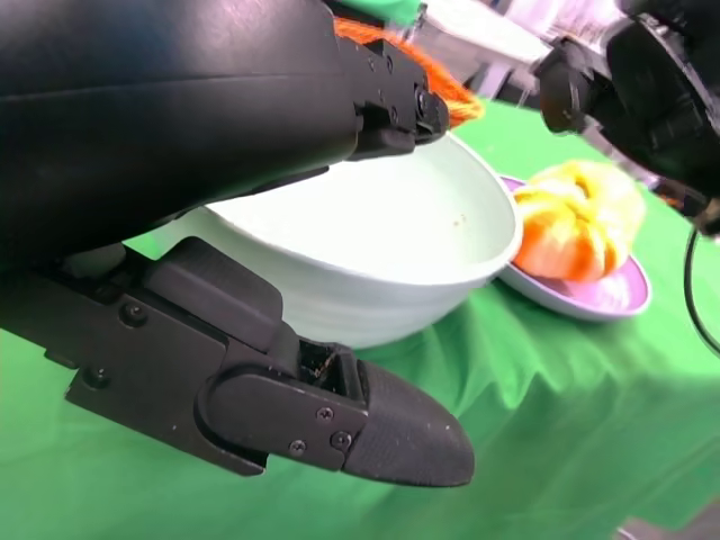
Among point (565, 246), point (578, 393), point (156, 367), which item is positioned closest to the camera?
point (156, 367)

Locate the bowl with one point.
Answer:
(371,249)

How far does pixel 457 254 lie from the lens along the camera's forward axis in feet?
0.892

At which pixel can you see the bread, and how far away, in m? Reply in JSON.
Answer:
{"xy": [574, 219], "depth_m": 0.351}

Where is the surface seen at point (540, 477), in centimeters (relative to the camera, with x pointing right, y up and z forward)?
(13.9, -16.5, 34.9)

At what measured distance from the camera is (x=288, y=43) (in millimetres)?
82

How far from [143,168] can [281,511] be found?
15.9 centimetres

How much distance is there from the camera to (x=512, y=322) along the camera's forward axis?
0.313 m

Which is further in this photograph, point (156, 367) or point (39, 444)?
point (39, 444)

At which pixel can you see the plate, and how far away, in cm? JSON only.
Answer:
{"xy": [613, 295], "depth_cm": 38.3}

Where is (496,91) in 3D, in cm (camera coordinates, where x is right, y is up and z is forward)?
(36.6, 50.8, 123.8)

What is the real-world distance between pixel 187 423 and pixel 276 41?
81mm

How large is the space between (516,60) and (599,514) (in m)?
1.053

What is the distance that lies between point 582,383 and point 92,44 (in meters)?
0.321

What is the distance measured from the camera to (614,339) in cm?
34.9

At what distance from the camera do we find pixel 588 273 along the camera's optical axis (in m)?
0.350

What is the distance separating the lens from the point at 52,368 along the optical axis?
18.4 centimetres

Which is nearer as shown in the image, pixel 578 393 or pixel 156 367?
pixel 156 367

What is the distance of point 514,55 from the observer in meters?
1.115

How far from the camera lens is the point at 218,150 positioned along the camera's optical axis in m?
0.075
